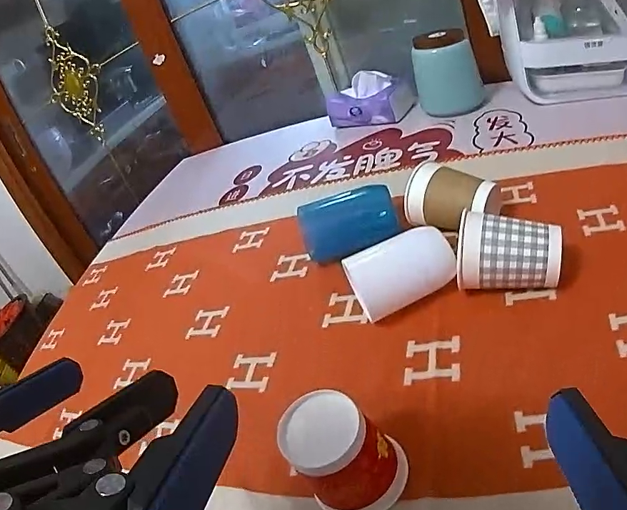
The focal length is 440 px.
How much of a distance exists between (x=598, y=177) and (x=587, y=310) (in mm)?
214

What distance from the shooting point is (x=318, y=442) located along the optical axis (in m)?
0.240

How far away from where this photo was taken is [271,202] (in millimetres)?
666

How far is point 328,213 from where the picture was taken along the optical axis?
470mm

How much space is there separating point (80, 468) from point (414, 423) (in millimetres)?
261

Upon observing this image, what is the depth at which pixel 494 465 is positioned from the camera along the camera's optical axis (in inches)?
9.92

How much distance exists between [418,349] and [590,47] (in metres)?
0.546

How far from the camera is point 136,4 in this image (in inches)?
32.32

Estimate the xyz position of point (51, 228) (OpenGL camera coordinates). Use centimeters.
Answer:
(-92.3, 10.2, -133.5)

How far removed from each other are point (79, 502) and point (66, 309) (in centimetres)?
74.0

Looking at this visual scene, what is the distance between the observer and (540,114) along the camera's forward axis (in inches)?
23.78

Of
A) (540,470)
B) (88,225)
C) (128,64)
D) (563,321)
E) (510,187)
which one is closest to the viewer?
(540,470)

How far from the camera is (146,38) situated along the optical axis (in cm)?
87.2

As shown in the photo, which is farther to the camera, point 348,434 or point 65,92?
point 65,92

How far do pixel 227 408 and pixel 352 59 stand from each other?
0.882m

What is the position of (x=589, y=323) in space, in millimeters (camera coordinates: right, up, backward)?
(221, -54, -300)

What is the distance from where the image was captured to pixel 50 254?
1.439 metres

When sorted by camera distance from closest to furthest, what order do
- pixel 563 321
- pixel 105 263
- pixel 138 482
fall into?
1. pixel 138 482
2. pixel 563 321
3. pixel 105 263

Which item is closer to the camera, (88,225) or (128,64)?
(128,64)

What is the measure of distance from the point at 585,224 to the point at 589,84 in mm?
356

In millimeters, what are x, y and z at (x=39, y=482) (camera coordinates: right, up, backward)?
(-74, -55, -86)

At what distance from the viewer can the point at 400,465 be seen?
270mm

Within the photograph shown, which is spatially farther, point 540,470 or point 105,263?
point 105,263
